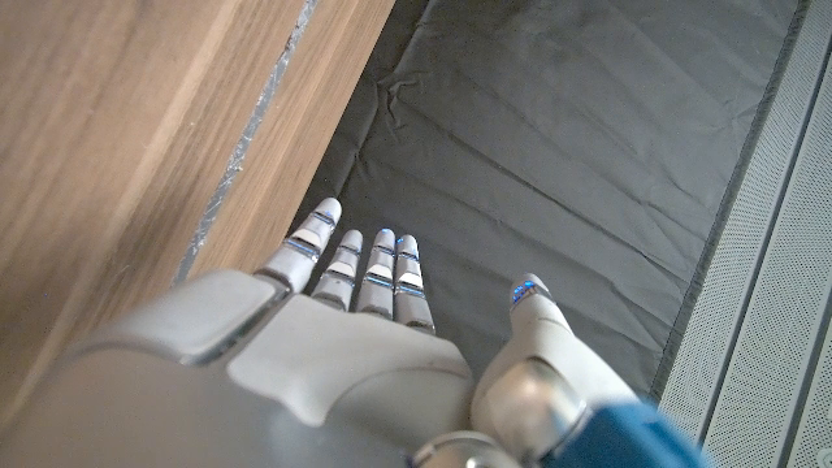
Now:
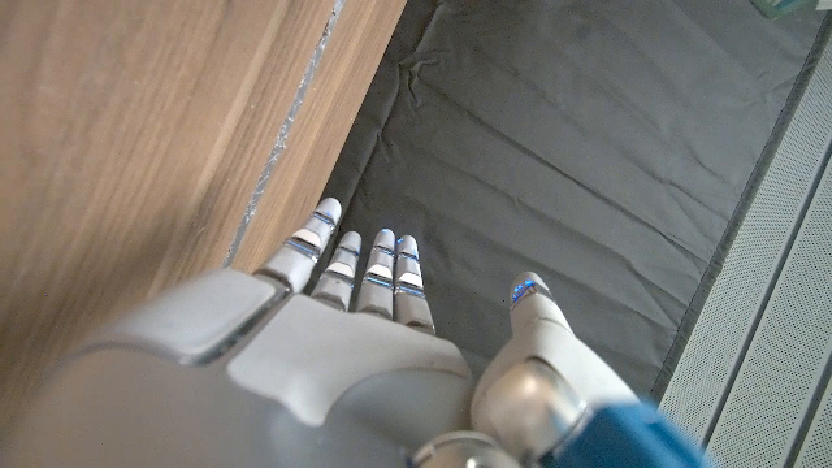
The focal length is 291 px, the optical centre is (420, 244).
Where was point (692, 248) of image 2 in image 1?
[673, 269]
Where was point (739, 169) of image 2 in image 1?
[712, 191]
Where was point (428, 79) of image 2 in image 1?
[407, 100]
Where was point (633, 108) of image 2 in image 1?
[610, 131]
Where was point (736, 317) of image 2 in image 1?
[715, 334]
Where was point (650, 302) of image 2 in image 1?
[635, 324]
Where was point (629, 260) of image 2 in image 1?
[613, 282]
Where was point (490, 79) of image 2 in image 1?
[470, 101]
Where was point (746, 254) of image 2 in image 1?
[723, 272]
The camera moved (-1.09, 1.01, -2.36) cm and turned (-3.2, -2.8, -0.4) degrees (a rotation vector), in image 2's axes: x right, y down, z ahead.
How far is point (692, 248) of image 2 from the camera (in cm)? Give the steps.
In image 1: (673, 269)
Lens distortion: small
Without the rotation = (673, 269) rotated by (3.2, 2.8, 0.4) degrees = (698, 255)
Shift in y = 255 - 248 = 7 px, too small to triangulate
Depth: about 63.0 cm
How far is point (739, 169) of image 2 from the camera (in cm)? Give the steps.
In image 1: (712, 191)
Lens distortion: small
Without the rotation = (712, 191) rotated by (3.2, 2.8, 0.4) degrees = (746, 173)
Shift in x = 746 - 739 = 7 px, too small to triangulate
Depth: about 63.3 cm
